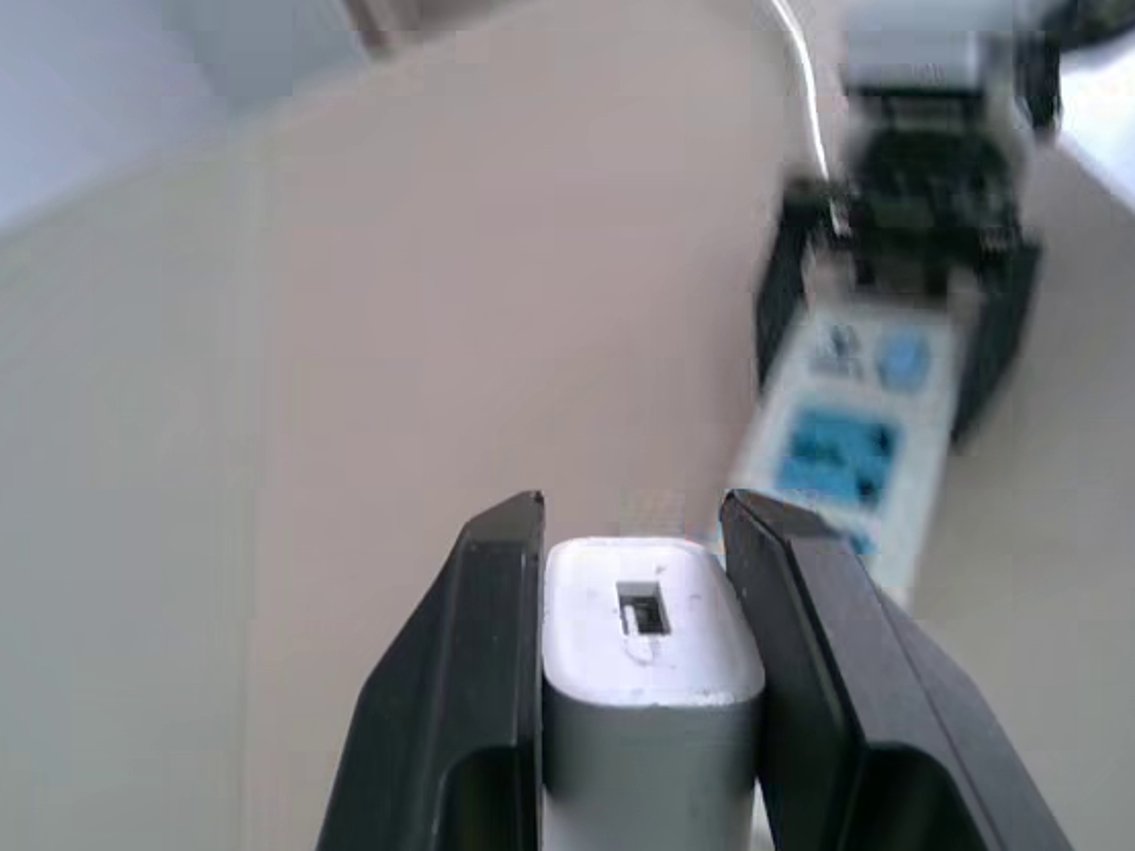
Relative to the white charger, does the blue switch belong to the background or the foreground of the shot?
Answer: the background
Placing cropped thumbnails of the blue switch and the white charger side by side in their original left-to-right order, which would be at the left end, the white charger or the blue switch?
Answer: the white charger
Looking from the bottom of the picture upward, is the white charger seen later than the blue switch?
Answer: no
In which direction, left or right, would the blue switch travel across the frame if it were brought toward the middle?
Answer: left
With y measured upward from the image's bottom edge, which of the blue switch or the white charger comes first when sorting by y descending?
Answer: the blue switch
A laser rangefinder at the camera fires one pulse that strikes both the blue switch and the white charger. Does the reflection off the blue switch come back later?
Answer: yes
